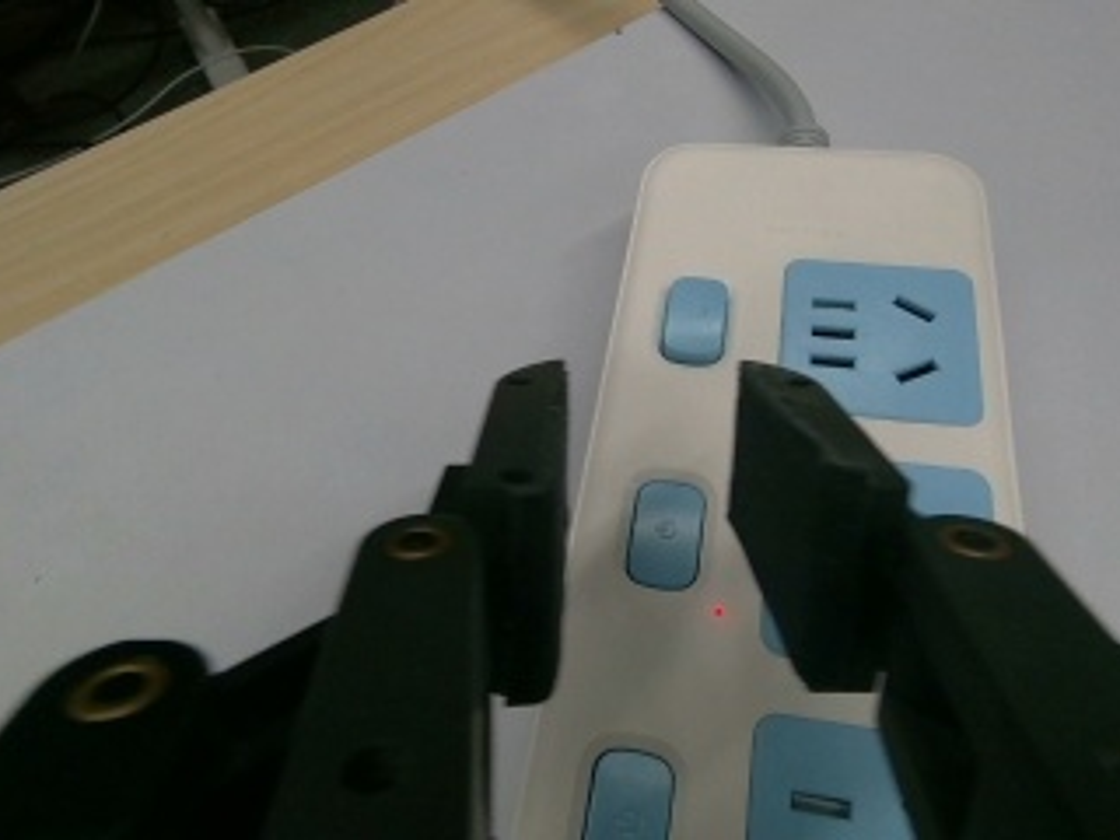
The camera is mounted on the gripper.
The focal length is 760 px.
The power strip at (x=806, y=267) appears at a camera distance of 0.148m.
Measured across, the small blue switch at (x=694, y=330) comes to 0.012m.
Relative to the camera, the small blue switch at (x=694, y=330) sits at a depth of 0.141m.
